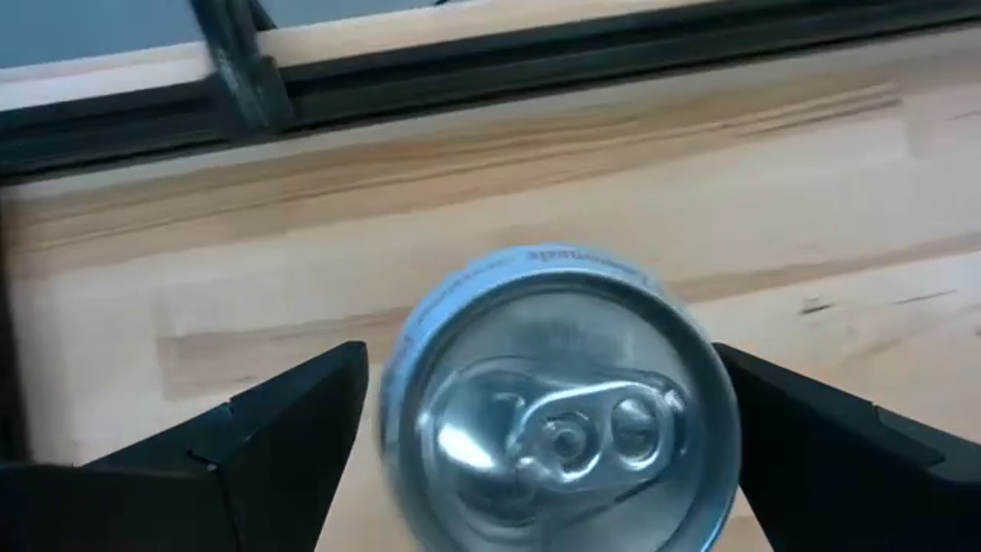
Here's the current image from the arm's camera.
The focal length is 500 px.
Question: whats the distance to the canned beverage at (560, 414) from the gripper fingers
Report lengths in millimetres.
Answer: 31

